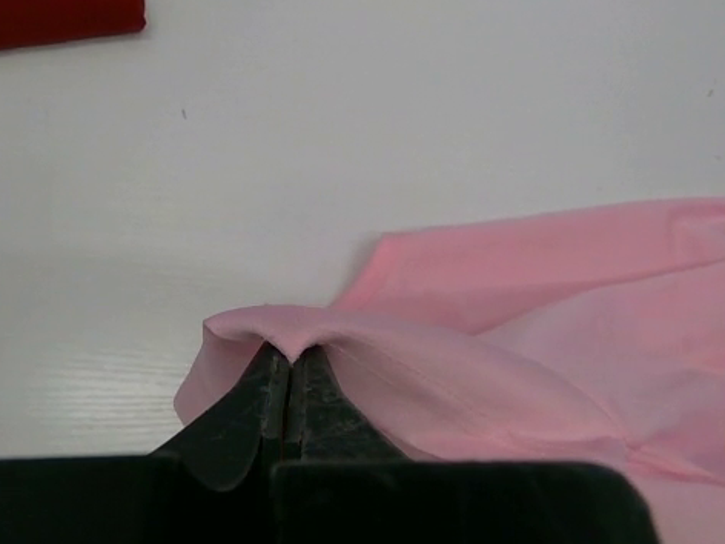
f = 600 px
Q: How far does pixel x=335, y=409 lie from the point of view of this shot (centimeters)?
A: roughly 9.8 centimeters
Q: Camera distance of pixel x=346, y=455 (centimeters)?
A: roughly 7.9 centimeters
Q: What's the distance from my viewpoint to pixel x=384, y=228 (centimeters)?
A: roughly 36.5 centimeters
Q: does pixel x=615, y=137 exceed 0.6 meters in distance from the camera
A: nope
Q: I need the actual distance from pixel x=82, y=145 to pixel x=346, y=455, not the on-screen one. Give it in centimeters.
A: roughly 33.2 centimeters
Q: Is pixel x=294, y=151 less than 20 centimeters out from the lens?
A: nope
